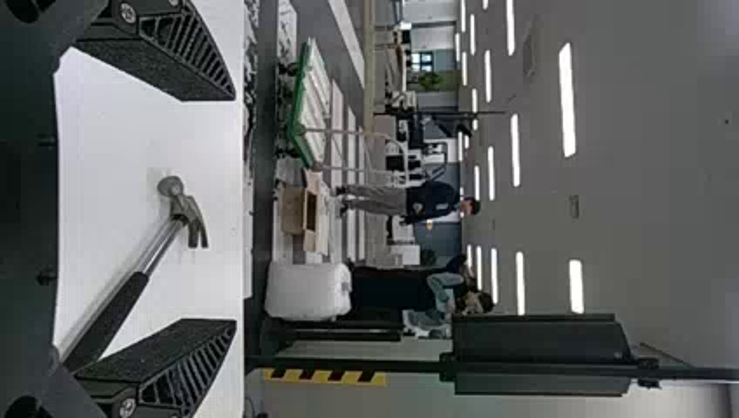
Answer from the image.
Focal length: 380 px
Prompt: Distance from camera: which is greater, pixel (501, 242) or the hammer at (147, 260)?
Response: pixel (501, 242)

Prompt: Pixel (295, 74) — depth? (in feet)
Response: 9.8

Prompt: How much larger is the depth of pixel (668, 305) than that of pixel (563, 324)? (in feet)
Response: 3.1

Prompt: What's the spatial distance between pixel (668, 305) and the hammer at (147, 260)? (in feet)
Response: 10.5

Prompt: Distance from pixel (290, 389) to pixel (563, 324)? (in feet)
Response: 5.5

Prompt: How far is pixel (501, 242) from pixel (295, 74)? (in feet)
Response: 20.8

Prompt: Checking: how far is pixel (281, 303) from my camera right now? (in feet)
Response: 7.9

